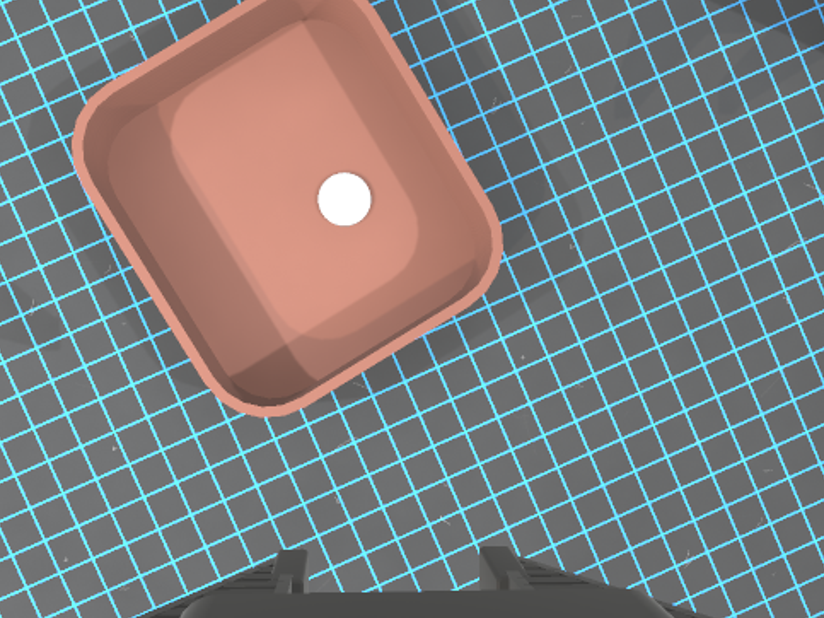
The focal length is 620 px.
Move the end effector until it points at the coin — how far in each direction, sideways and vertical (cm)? Approximately 1.1 centimetres to the left and 11.5 centimetres up.
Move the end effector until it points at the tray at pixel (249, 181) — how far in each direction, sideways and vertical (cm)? Approximately 5.7 centimetres to the left and 12.3 centimetres up.
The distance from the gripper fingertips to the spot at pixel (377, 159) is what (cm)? Around 21.4 centimetres to the spot at pixel (377, 159).
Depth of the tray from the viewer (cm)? I'd say 30.1 centimetres.
